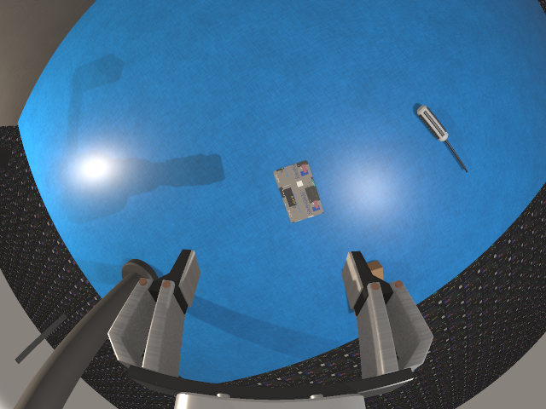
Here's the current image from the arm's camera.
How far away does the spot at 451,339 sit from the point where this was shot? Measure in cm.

121.3 cm.

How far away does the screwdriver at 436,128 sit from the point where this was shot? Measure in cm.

28.0 cm.

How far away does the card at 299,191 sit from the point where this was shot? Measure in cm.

34.0 cm.

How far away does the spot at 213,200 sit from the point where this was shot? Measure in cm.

35.3 cm.

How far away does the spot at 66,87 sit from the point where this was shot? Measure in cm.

31.2 cm.

